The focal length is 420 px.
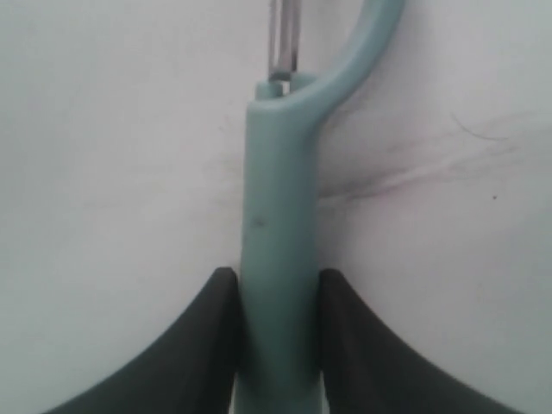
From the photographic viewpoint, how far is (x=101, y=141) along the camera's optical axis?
11.4 cm

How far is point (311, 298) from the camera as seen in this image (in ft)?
0.349

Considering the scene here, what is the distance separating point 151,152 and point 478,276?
0.102 meters

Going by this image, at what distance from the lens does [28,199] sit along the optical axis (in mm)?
119

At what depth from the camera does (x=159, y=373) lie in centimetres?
7.0

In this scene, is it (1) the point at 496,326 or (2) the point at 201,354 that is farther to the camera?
(1) the point at 496,326

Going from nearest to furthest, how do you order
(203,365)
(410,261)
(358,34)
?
(203,365) < (358,34) < (410,261)

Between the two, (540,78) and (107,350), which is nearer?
(540,78)

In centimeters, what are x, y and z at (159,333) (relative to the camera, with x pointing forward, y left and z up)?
(13.2, 3.5, -4.5)

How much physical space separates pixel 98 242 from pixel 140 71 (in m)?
0.050

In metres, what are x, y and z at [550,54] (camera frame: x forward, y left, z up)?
(0.109, -0.070, 0.034)

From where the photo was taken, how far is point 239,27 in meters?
0.106

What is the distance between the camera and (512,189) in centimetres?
12.0

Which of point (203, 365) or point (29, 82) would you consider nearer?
point (203, 365)

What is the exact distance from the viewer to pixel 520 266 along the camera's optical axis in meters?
0.127

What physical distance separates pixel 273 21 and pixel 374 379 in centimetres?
8.1

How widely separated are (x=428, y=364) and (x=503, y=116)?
0.236 feet

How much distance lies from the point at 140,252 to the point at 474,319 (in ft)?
0.340

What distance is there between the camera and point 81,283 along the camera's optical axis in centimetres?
12.6

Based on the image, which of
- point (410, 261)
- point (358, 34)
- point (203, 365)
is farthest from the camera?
point (410, 261)

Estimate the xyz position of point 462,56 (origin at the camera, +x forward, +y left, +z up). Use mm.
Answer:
(109, -48, 34)

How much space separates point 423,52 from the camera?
108 millimetres

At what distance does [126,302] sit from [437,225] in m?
0.095
